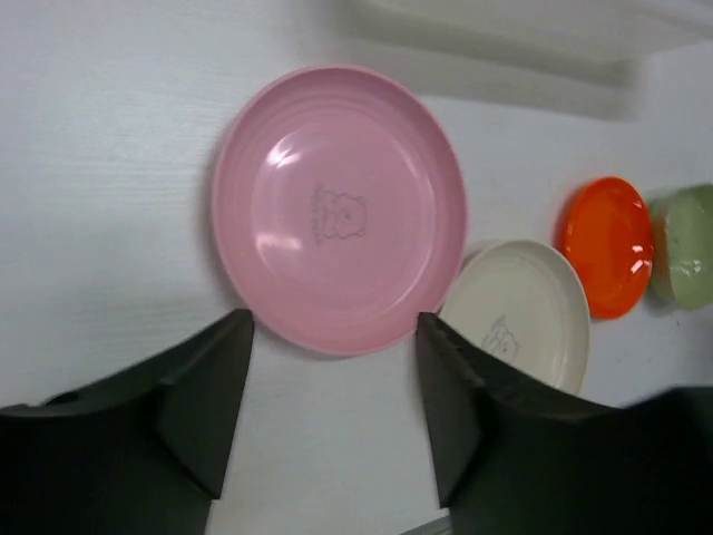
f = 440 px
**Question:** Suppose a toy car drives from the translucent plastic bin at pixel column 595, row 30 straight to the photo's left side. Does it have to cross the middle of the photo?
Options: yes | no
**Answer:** yes

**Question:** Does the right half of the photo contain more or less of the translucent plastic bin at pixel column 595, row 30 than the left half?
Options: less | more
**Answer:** more

